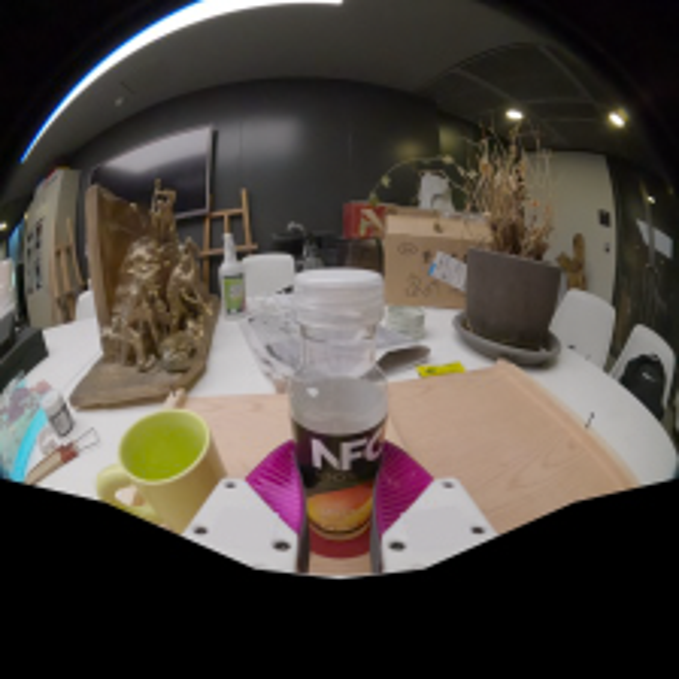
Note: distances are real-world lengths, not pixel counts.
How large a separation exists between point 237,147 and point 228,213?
667 mm

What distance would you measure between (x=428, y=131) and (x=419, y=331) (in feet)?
9.139

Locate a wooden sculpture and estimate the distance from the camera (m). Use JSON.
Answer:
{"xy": [143, 295], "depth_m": 0.335}

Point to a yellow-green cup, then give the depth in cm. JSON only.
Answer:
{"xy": [165, 462], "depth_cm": 17.1}

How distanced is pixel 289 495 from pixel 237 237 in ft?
7.821

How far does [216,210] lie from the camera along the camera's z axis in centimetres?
193.8

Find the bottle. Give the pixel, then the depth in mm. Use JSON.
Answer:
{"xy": [341, 425], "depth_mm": 100}

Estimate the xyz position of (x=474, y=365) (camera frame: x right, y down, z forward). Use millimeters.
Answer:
(244, 50, 441)

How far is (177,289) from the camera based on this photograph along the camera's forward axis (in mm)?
454

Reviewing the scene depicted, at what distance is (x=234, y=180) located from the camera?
187.8 centimetres

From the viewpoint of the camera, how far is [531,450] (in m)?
0.232

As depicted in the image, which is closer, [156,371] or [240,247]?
[156,371]

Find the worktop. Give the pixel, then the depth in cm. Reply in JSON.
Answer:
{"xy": [531, 425], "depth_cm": 27.1}

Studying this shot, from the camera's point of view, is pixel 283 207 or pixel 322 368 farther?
pixel 283 207

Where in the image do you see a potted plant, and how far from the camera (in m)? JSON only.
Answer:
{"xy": [510, 268], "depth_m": 0.384}

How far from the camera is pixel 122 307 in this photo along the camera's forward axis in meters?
0.378

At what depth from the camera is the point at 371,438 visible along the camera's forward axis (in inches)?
4.19

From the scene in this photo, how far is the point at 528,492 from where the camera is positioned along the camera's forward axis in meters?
0.178

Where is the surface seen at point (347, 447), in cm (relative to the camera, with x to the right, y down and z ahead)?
(0.2, 4.5, 10.3)

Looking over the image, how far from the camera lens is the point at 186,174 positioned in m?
1.660

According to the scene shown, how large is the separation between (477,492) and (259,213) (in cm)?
238.1

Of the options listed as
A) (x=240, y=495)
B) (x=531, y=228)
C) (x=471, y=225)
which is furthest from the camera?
(x=471, y=225)
